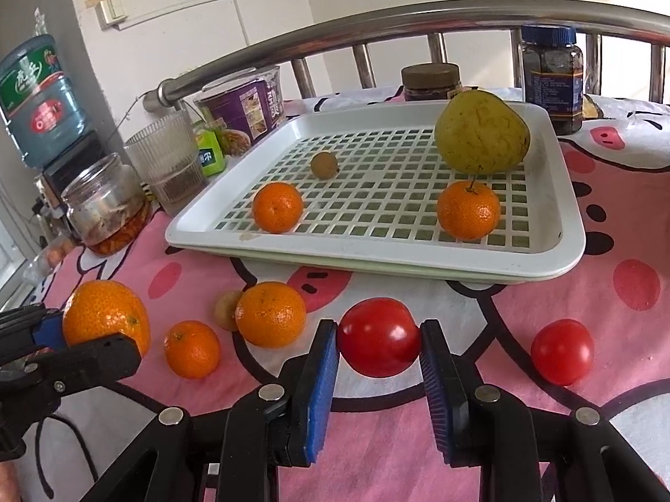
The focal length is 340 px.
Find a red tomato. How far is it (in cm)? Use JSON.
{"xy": [379, 335], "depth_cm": 10.8}
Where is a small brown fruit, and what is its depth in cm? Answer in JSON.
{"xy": [224, 308], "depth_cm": 19.0}
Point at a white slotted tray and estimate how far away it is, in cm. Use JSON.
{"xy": [370, 219], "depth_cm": 24.3}
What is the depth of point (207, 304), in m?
0.224
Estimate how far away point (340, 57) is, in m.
1.561
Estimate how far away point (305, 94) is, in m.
0.631
